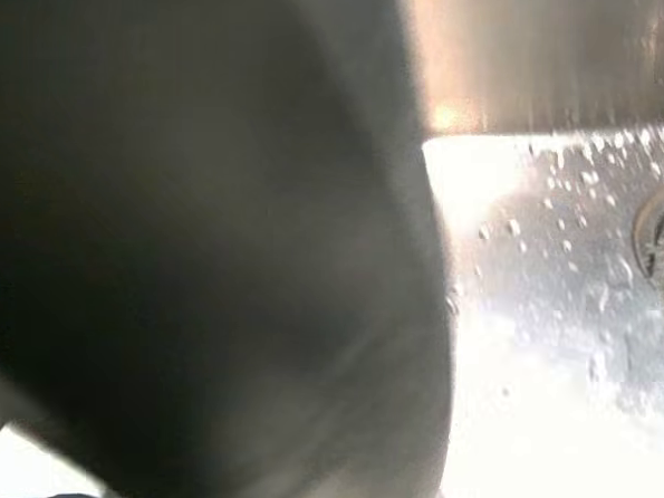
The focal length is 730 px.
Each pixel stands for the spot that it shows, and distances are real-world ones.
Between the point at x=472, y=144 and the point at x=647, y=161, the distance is 128 millimeters.
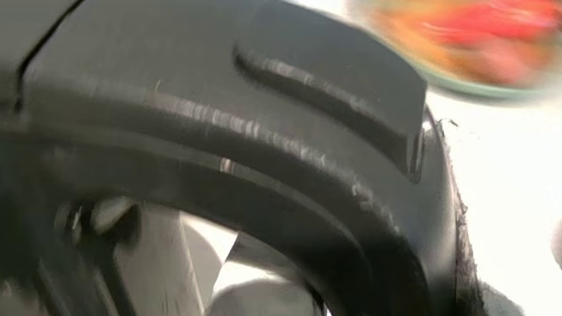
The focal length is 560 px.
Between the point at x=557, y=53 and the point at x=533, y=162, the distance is 138 millimeters.
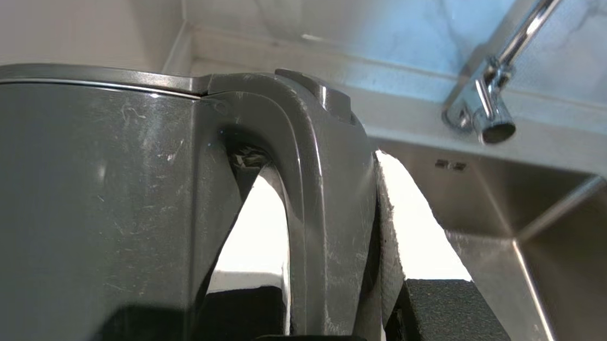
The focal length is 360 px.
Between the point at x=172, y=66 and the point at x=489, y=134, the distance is 419 millimeters.
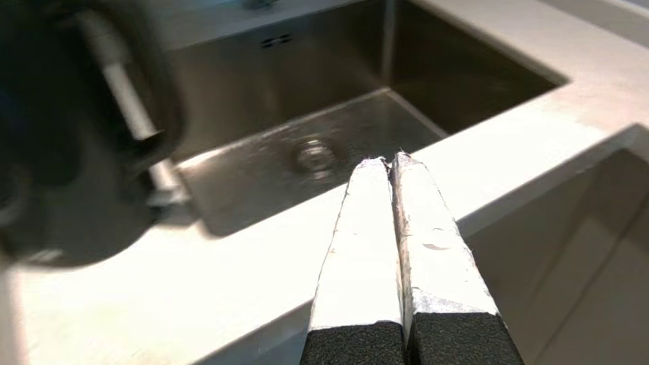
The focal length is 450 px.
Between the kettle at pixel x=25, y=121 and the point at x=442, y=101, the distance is 666 millimeters.
